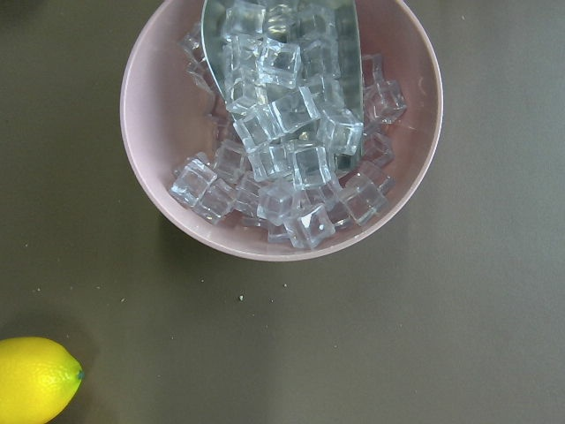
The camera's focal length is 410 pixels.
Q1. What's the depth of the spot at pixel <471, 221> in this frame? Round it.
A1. Depth: 33 cm.

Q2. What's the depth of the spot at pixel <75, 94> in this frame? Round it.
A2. Depth: 37 cm.

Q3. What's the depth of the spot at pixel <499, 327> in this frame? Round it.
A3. Depth: 32 cm.

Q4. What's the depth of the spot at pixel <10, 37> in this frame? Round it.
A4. Depth: 38 cm.

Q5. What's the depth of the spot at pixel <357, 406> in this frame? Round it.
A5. Depth: 32 cm.

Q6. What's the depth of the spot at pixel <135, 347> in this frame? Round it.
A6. Depth: 34 cm.

